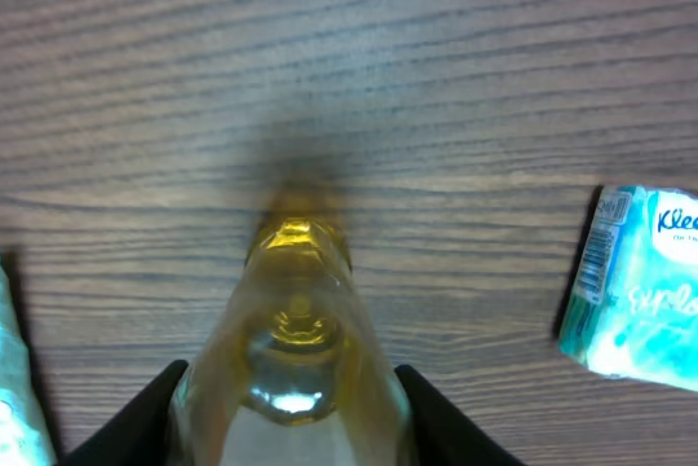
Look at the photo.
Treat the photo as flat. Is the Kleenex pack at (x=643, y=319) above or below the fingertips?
above
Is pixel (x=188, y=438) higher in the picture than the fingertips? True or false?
false
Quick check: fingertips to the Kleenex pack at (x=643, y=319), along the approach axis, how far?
6.3 centimetres
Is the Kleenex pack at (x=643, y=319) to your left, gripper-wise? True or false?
false
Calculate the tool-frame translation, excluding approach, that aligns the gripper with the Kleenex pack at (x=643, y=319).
13.3 centimetres right and 2.8 centimetres down
